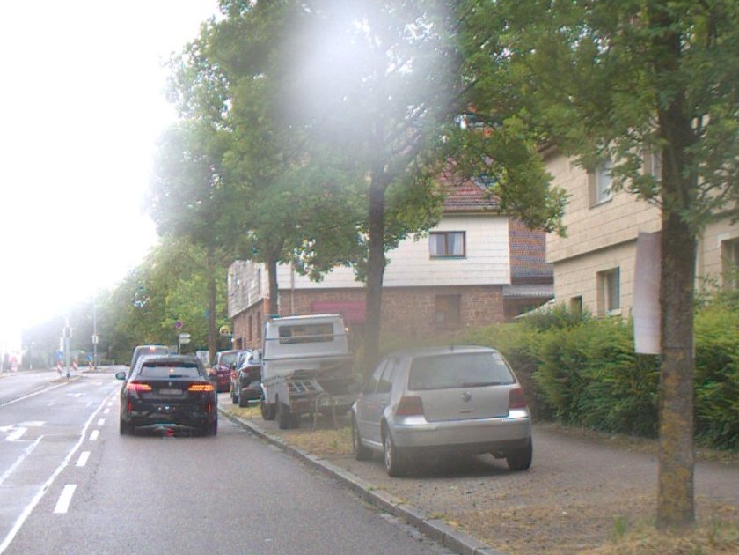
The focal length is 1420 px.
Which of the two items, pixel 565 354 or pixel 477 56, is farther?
pixel 565 354

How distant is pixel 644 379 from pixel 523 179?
20.3ft

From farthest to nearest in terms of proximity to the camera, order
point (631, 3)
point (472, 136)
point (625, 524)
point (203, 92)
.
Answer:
point (203, 92) > point (472, 136) > point (625, 524) > point (631, 3)

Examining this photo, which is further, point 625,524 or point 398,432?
point 398,432

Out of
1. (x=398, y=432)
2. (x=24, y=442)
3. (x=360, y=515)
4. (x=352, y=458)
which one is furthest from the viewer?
(x=24, y=442)

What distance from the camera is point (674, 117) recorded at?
10.6 metres

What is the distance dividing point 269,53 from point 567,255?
1654 centimetres

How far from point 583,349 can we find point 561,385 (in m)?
2.17

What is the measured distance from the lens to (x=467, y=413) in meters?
16.5

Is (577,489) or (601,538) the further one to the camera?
(577,489)

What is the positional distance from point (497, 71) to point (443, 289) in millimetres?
39878

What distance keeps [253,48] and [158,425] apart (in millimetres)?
7495

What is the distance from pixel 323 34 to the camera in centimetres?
2059

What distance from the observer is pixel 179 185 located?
108 feet

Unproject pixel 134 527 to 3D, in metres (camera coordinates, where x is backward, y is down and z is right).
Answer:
(-12.27, 2.08, -2.06)

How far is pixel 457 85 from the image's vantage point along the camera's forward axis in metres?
23.0

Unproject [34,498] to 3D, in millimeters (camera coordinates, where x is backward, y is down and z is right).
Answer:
(-14929, 2250, -3593)

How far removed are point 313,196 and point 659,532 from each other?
2304 cm

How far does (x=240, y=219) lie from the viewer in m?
32.9

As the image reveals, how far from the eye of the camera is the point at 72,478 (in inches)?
686

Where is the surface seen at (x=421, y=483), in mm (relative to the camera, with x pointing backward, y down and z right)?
(-15865, 2184, 583)

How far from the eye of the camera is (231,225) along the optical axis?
3293 centimetres

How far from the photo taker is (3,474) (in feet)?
58.5
